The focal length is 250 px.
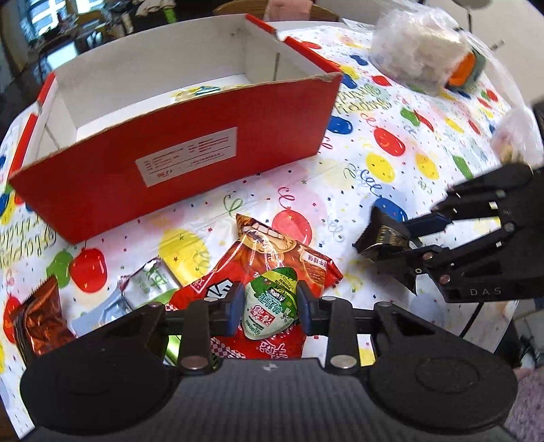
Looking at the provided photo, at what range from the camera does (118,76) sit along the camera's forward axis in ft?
0.833

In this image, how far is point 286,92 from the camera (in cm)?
17.2

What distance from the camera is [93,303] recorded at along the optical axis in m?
0.174

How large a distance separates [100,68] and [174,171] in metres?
0.220

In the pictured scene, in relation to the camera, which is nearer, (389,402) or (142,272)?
(389,402)

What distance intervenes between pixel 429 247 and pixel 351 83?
13.61 inches

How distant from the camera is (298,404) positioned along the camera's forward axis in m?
0.045

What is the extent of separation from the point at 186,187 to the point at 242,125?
0.248ft

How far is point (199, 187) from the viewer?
22.7 cm

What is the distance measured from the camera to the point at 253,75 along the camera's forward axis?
32.4 cm

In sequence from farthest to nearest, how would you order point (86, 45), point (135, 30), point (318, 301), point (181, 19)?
point (86, 45)
point (181, 19)
point (135, 30)
point (318, 301)

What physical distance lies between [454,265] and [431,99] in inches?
17.64

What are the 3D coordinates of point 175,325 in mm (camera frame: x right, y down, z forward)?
(-37, 40, 91)

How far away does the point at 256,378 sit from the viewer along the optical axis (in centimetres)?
5.5

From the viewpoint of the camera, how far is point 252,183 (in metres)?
0.246

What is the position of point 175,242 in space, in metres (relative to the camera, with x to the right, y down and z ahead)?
(-0.081, 0.014, 0.210)

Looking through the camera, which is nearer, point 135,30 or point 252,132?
point 252,132

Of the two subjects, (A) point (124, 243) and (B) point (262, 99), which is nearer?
(B) point (262, 99)

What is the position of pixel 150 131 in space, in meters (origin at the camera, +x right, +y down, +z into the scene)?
(-0.078, -0.062, 0.145)

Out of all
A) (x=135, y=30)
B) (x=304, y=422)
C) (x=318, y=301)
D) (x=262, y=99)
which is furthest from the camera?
(x=135, y=30)

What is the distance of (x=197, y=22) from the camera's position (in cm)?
24.8

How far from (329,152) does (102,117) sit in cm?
31.8

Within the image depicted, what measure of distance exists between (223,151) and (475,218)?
8.47 inches
